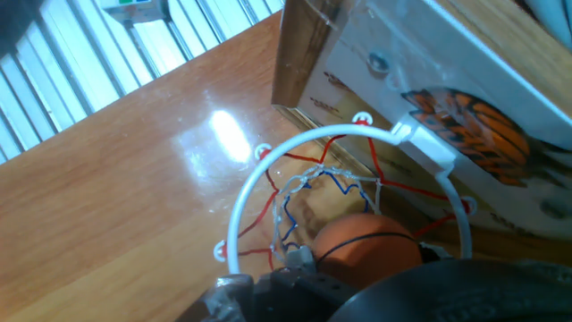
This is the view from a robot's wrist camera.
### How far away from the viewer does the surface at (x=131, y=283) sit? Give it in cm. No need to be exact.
The depth is 49 cm.

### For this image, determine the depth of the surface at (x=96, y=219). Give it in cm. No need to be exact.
About 49 cm from the camera.

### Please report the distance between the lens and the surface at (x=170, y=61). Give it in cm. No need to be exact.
Around 49 cm.

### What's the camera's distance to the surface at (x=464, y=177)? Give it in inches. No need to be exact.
It's roughly 10 in from the lens.

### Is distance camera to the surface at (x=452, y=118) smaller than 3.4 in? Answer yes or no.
no

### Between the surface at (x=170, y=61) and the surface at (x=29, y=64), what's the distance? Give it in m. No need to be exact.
Looks like 0.17 m.

